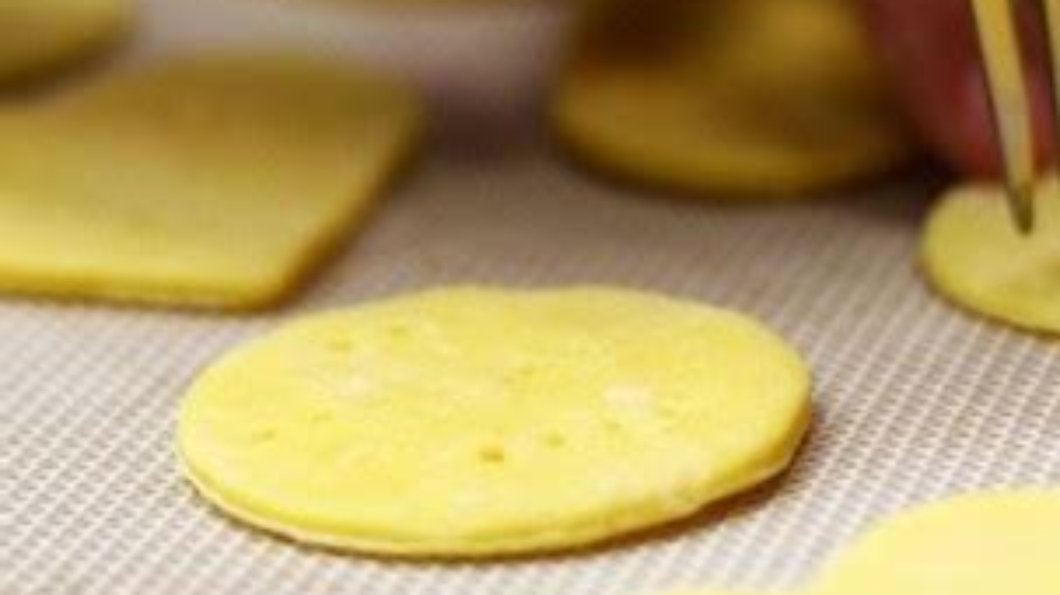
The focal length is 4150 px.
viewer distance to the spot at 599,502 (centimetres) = 35.8
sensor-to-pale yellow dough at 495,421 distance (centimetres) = 37.2
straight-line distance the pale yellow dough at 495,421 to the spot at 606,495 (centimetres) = 1.8
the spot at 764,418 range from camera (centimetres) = 37.1
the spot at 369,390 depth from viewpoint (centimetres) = 37.9
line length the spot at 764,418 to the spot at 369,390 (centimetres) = 3.7
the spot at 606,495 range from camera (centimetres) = 35.9
